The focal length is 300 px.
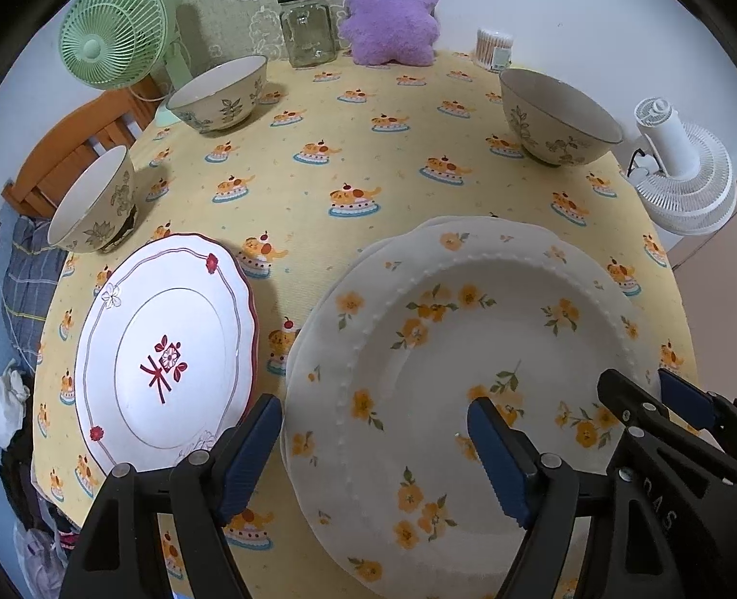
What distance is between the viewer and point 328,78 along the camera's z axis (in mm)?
321

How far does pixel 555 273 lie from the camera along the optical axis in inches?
5.44

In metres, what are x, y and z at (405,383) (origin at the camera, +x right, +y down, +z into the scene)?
(0.018, 0.041, 0.139)

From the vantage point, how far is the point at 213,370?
0.16m

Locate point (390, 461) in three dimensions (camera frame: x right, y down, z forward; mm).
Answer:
(10, 75, 123)

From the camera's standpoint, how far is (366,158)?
237mm

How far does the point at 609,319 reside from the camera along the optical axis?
0.407 feet

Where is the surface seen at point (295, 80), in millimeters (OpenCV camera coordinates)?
(-104, -316, 329)

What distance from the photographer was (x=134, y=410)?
0.500 feet

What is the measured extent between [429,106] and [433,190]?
0.14 m

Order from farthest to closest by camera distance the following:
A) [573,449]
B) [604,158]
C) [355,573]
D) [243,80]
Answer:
[604,158], [243,80], [573,449], [355,573]

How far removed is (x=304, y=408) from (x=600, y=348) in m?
0.16

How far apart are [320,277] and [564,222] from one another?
0.20 meters

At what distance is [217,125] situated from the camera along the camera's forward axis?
257mm

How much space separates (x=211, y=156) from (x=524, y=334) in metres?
0.34

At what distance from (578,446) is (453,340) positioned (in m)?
0.10

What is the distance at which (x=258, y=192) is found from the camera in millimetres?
229

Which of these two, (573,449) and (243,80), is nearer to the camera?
(573,449)

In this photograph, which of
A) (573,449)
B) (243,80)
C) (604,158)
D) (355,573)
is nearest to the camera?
(355,573)

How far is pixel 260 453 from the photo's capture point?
8.7 centimetres

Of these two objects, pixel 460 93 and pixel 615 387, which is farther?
pixel 460 93

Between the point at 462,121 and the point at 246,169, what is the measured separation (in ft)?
0.73

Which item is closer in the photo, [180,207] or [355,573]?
[355,573]
